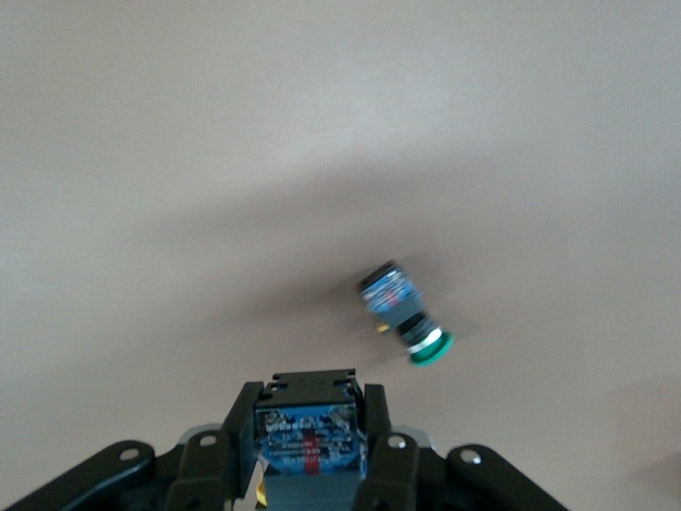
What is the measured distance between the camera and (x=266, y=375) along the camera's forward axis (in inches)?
14.16

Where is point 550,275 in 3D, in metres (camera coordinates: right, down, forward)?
(0.169, 0.016, 0.337)

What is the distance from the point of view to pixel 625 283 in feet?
1.107

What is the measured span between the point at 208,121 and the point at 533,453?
39.3cm

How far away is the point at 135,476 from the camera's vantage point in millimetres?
104

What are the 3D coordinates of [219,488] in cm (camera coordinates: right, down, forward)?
(-2.7, 5.2, 9.3)

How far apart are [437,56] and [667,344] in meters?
0.303

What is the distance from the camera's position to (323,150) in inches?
12.54

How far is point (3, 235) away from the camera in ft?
1.105

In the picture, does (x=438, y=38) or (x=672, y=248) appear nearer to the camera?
(x=438, y=38)

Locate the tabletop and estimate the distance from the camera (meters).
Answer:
(210, 157), 0.321 meters

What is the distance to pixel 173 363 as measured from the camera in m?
0.359

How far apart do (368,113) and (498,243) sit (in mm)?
142

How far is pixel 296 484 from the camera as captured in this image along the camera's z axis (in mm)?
133

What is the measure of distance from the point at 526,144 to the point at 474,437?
25.2 cm

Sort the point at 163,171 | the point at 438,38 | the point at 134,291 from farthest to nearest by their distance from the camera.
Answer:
the point at 134,291
the point at 163,171
the point at 438,38

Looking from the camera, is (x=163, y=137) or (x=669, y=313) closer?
(x=163, y=137)

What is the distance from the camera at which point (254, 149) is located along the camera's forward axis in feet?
1.047
